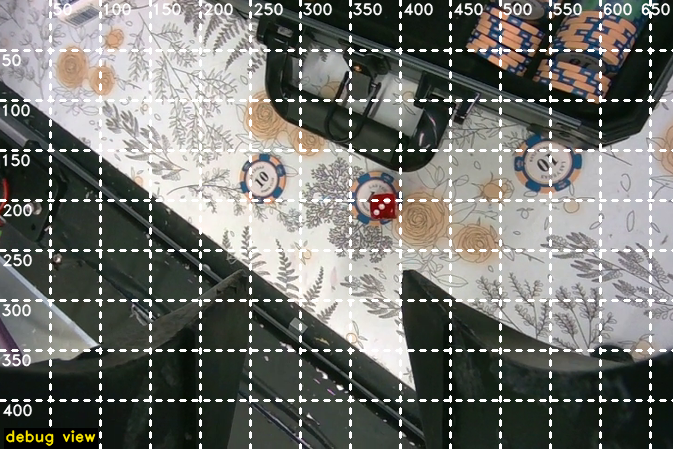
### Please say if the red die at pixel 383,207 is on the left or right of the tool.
right

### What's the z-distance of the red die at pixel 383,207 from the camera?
27.9 cm

